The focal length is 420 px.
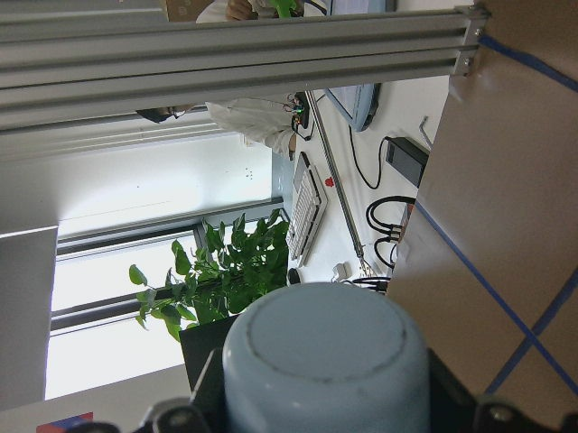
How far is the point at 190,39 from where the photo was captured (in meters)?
0.35

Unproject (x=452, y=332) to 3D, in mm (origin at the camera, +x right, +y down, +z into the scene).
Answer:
(230, 165, 596)

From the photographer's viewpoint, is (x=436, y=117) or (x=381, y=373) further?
(x=436, y=117)

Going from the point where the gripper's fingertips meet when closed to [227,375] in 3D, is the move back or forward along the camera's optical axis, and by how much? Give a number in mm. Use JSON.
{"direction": "back", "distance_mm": 44}

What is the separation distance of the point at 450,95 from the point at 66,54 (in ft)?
1.34

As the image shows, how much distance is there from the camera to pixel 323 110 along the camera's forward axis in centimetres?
106.9

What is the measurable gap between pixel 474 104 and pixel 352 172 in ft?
1.67

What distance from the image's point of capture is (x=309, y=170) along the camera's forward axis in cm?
119.9

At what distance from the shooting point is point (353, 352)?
11.1 centimetres

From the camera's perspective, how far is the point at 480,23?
425 millimetres

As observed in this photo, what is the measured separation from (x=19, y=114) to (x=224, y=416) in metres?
0.32

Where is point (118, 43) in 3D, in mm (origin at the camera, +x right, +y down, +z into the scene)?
(-137, -138, 333)

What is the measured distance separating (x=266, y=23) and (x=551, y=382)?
1.523 ft

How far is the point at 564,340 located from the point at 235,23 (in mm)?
439

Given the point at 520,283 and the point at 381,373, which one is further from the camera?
the point at 520,283

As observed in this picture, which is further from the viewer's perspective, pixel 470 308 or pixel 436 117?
pixel 436 117

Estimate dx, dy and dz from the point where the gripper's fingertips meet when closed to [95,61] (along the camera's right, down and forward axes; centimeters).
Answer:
(-16.8, -18.2, 17.5)

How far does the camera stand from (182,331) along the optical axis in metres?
0.91

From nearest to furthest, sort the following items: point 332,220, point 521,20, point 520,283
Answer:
point 521,20 < point 520,283 < point 332,220

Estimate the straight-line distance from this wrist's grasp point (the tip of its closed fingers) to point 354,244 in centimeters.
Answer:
82.0

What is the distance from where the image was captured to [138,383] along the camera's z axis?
255.0cm

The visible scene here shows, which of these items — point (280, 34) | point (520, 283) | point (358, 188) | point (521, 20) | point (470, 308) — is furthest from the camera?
point (358, 188)

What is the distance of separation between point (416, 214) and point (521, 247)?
19.0cm

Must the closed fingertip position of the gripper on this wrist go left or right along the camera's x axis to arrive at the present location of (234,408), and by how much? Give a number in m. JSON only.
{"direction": "left", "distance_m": 0.027}

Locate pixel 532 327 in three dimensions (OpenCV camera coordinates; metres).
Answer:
(0.262, 0.121, 0.455)

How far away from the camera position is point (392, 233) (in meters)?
0.77

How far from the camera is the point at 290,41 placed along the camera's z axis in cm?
37.9
